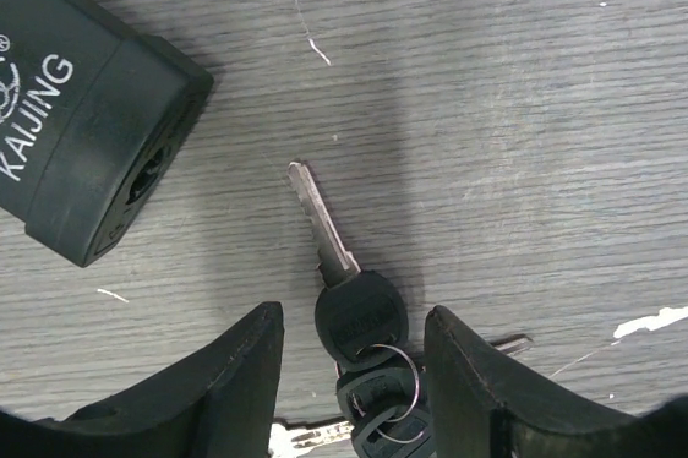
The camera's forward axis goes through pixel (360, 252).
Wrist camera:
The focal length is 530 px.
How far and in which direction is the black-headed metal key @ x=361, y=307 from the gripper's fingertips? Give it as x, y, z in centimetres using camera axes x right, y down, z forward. (0.3, -0.3, -0.2)
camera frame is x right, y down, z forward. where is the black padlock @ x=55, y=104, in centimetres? (-6.6, -3.2, 11.4)
